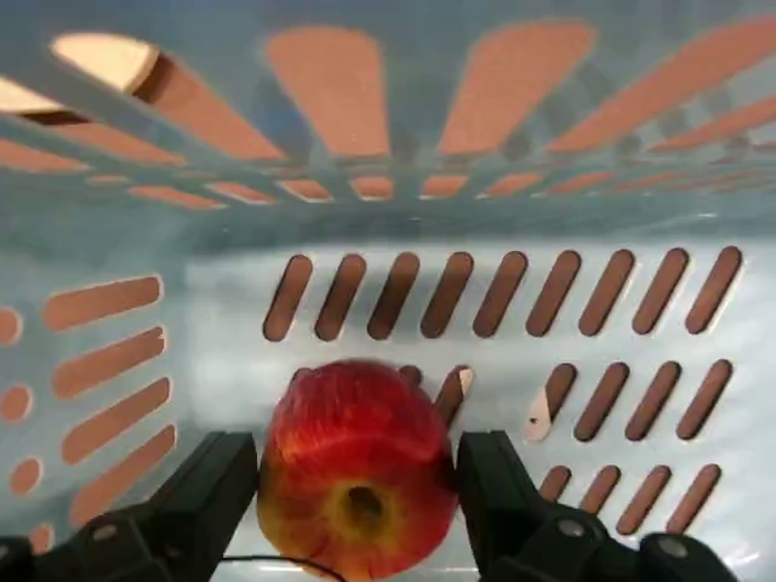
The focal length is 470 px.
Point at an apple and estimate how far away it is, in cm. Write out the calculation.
Location: (359, 500)
Edge pixels: (260, 470), (452, 470)
Span in pixels = 452 − 260 = 192 px
True span ≈ 5.6 cm
Distance = focal length × true span ÷ span in pixels = 470 × 5.6 ÷ 192 = 13.7 cm
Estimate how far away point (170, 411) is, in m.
0.18
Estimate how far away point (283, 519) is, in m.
0.13
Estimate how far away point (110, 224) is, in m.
0.14
